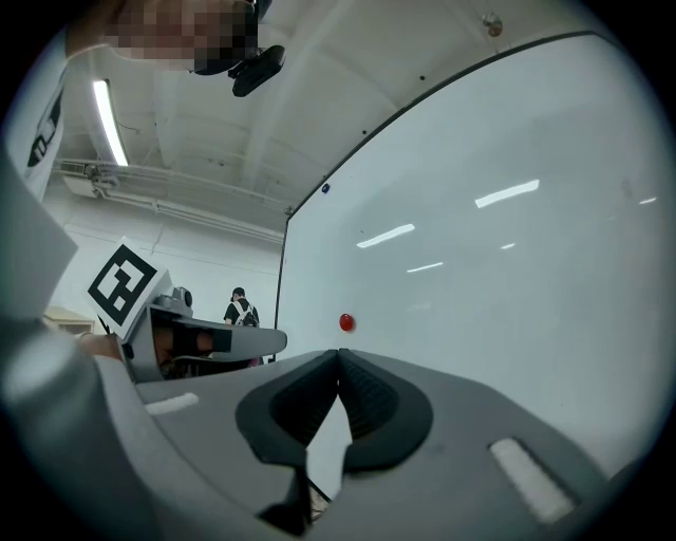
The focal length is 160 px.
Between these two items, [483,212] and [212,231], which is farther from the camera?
[212,231]

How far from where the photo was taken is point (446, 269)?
167 millimetres

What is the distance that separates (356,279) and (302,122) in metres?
2.61

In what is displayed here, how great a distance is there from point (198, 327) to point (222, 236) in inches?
125.07

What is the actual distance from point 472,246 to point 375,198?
0.19 m

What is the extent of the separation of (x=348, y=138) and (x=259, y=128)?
130.6 centimetres

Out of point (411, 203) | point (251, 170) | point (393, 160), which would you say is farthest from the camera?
point (251, 170)

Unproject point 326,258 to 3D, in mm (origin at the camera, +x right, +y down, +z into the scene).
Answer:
(-26, -25, 366)

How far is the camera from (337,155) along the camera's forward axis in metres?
2.26

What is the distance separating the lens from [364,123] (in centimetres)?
176.1

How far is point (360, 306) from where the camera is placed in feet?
0.85

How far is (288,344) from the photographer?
43.6cm

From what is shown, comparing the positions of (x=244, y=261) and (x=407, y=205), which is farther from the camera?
(x=244, y=261)

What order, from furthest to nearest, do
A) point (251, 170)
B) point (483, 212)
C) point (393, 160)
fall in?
point (251, 170), point (393, 160), point (483, 212)

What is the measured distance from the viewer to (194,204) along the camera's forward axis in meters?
2.05

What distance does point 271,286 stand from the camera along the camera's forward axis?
2.85 m

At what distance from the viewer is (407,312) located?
0.20 metres

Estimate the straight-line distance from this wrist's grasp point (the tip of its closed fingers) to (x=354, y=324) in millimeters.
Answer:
164

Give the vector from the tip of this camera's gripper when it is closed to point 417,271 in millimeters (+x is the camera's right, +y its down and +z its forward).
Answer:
(110, -51, 89)

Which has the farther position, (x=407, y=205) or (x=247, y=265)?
(x=247, y=265)

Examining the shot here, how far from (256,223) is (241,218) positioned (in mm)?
279

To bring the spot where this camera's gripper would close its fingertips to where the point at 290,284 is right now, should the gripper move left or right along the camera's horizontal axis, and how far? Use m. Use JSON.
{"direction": "left", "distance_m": 0.145}

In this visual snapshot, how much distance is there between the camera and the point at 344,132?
6.251ft

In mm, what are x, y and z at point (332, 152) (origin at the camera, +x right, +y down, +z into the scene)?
(-97, -1849, 2210)

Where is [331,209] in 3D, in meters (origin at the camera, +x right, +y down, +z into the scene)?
(-0.019, -0.154, 0.398)

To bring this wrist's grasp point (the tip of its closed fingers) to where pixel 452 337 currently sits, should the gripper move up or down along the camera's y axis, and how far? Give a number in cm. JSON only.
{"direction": "down", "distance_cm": 2.2}

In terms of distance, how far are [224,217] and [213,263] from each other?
2.674 ft
